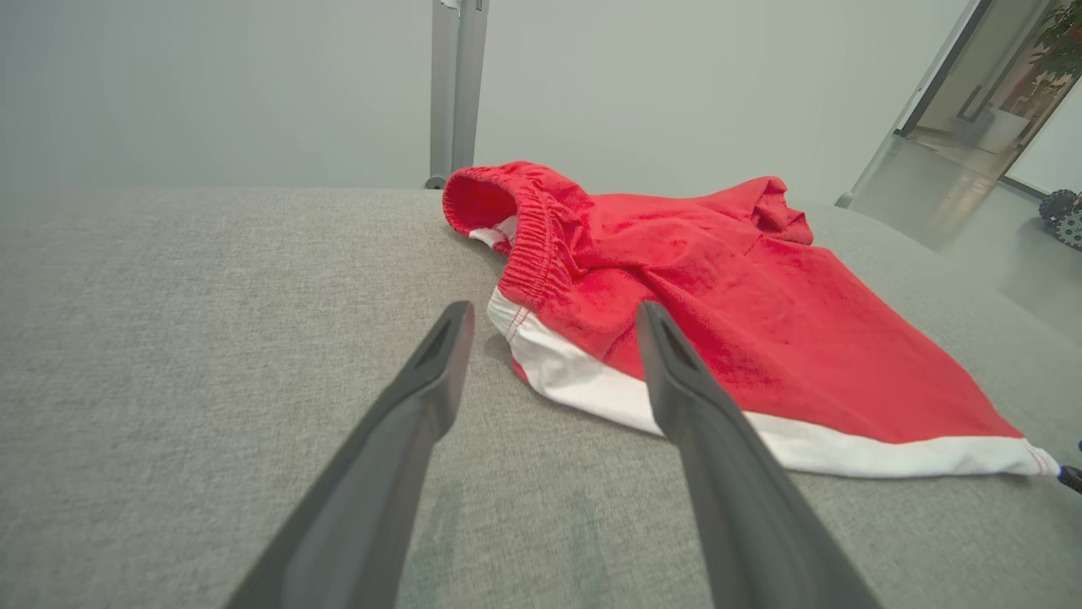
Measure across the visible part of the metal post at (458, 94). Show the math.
Physical span: about 7.1 cm
Edge pixels: (430, 93), (479, 95)
Span in the image = sqrt((479 - 430)^2 + (95 - 93)^2) = 49 px
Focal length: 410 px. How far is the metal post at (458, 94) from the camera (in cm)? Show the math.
Depth = focal length * physical span / span in the image = 410 * 7.1 / 49 = 59.4 cm
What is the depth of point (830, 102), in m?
0.823
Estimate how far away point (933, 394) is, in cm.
22.1
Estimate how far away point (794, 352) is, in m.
0.231
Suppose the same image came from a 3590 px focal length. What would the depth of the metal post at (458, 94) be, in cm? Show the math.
Depth = focal length * physical span / span in the image = 3590 * 7.1 / 49 = 520.2 cm
